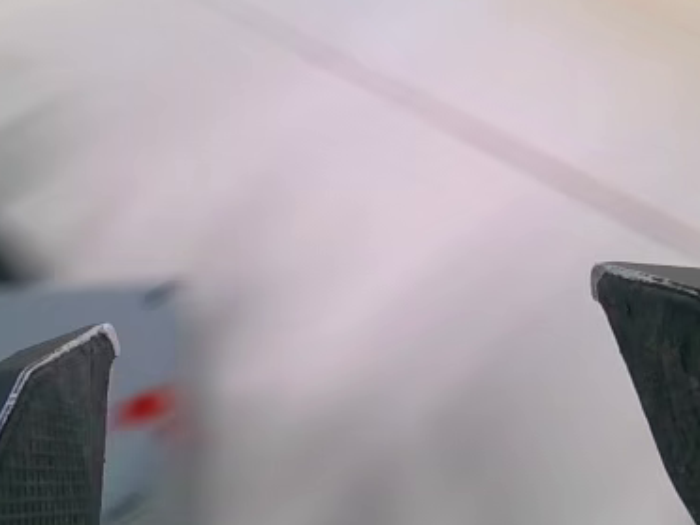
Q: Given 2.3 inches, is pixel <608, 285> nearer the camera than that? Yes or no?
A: no
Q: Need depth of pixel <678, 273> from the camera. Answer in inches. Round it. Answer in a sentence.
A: Pixel <678, 273> appears at a camera distance of 4 inches.
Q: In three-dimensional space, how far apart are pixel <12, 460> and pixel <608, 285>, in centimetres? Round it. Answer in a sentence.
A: The segment joining pixel <12, 460> and pixel <608, 285> has a length of 8 centimetres.
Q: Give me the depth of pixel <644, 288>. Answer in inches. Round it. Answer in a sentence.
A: Pixel <644, 288> is at a depth of 4 inches.
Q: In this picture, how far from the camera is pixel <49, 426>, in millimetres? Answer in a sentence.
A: Relative to the camera, pixel <49, 426> sits at a depth of 79 millimetres.
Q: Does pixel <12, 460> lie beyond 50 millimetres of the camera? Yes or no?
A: yes
